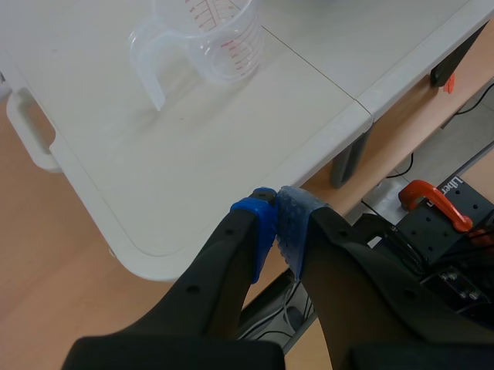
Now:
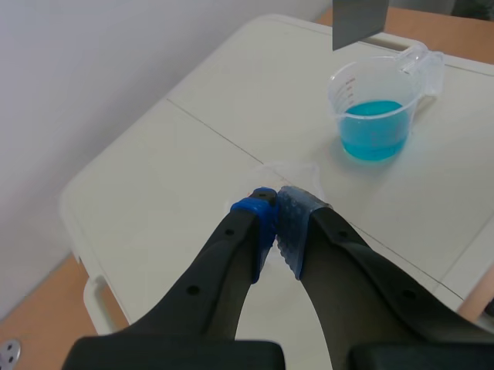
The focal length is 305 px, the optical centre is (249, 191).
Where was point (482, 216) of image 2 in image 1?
[408, 47]
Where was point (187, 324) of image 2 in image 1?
on the gripper
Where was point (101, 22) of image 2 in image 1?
out of view
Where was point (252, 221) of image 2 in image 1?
on the gripper
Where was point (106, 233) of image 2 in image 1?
[30, 49]
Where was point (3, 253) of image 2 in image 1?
out of view
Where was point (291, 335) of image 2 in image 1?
[214, 141]
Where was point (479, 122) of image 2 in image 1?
out of view
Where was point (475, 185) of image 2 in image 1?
[412, 18]
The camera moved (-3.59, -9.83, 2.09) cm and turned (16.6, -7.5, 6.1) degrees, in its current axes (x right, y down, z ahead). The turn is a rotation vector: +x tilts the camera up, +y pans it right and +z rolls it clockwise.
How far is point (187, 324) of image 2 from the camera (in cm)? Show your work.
Same point in image 1: it moves with the camera, so can't triangulate
Estimated depth ≈ 4.9 cm
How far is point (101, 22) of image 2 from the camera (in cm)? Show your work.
Same point in image 1: out of view, so can't triangulate
Estimated depth ≈ 58.1 cm
